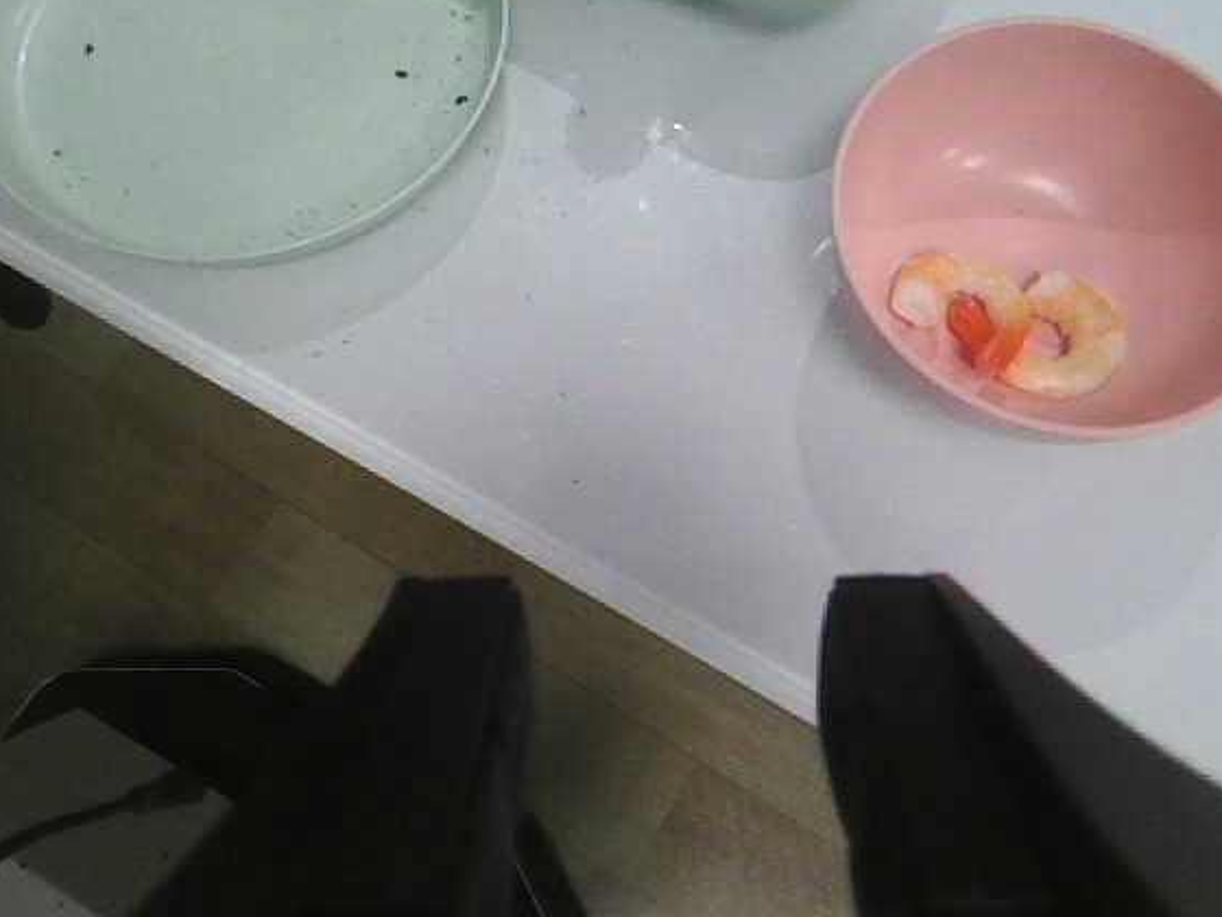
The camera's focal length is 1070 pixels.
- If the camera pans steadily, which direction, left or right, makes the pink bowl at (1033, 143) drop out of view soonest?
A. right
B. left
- B. left
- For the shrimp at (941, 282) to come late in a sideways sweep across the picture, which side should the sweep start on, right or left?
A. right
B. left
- B. left
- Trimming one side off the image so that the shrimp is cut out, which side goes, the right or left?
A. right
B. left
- A. right
